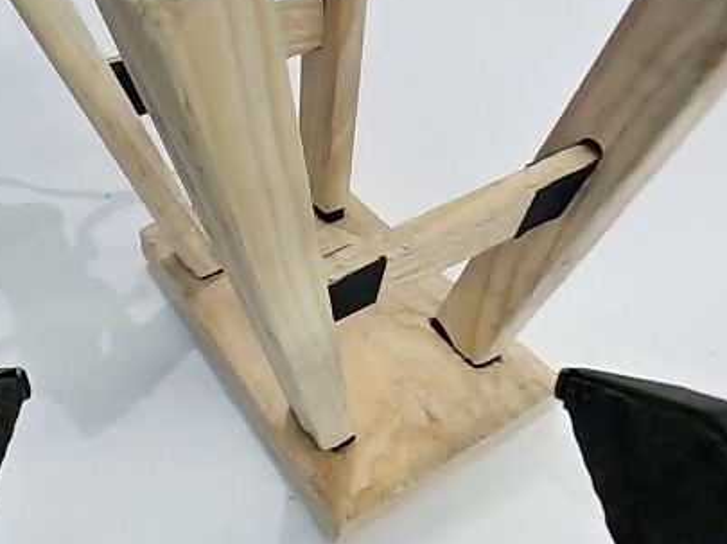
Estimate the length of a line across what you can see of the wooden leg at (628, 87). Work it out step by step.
Actual size ≈ 3.0 cm
Endpoints: (596, 62), (686, 134)
Size in the image = √((686 - 596)² + (134 - 62)²) = 115 px
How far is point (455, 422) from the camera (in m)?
0.256
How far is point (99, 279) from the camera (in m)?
0.369
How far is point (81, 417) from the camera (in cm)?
31.0
